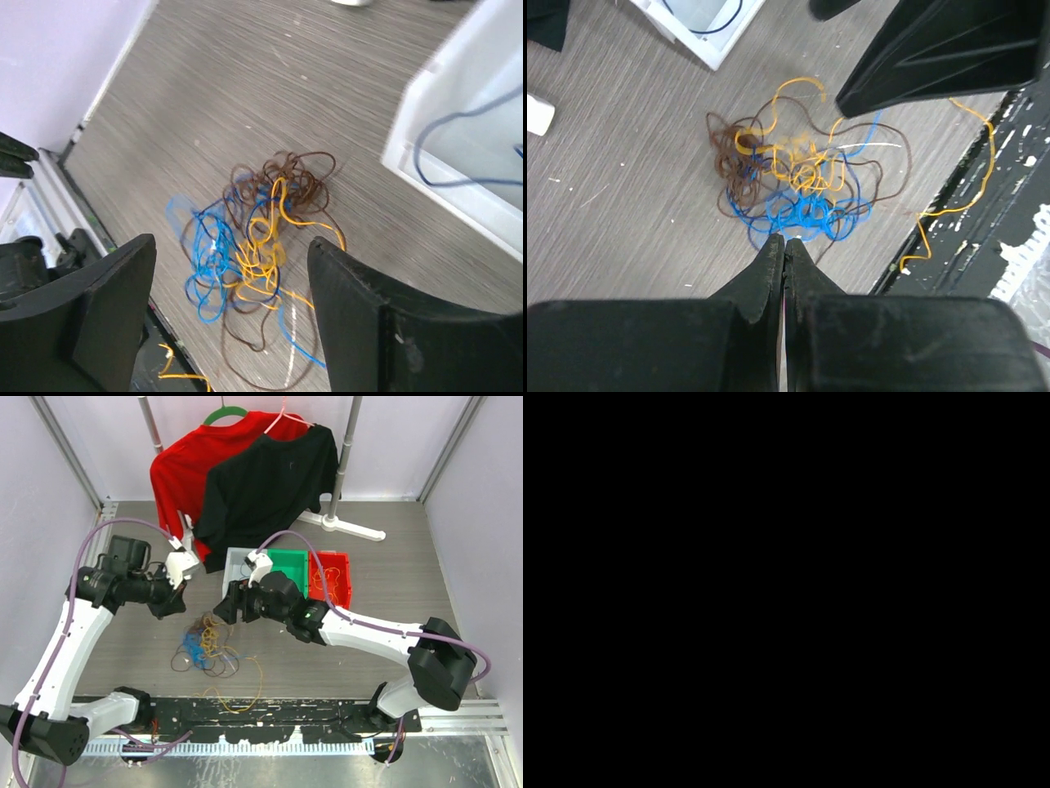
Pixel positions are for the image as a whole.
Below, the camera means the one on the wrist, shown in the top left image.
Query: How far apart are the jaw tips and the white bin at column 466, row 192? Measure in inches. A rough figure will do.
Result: 6
